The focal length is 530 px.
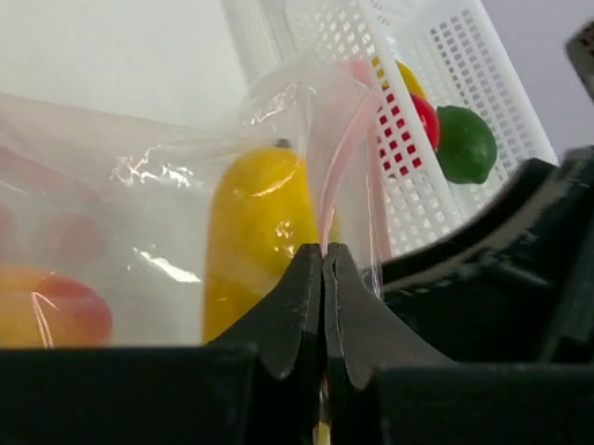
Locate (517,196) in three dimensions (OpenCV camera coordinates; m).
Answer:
(0.081, -0.009, 0.190)

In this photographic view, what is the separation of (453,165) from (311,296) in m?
0.46

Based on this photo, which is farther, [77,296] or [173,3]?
[173,3]

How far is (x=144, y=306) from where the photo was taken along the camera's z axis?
0.968 ft

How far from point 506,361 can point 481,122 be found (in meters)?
0.42

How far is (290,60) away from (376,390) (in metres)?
0.46

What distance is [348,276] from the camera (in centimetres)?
11.7

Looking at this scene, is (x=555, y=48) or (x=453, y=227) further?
(x=555, y=48)

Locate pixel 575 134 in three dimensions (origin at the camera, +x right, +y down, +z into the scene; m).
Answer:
(0.360, -0.113, 0.658)

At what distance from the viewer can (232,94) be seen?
402 mm

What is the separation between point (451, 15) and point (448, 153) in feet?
0.59

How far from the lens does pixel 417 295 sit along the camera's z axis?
14.8cm

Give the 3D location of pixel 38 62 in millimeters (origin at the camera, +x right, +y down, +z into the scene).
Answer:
(-149, -92, 304)

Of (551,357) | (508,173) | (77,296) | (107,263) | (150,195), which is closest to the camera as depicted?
(551,357)

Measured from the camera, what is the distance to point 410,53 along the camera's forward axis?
61.1 cm

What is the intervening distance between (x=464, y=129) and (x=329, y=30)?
18.3 cm

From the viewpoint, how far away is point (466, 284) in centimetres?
14.4

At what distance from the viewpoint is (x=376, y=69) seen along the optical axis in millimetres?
382

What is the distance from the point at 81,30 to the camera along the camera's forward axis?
1.091 ft

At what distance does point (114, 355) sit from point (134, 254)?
0.912 feet

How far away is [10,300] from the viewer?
0.767ft

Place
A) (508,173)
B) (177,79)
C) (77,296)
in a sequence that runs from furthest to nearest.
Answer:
(508,173) → (177,79) → (77,296)
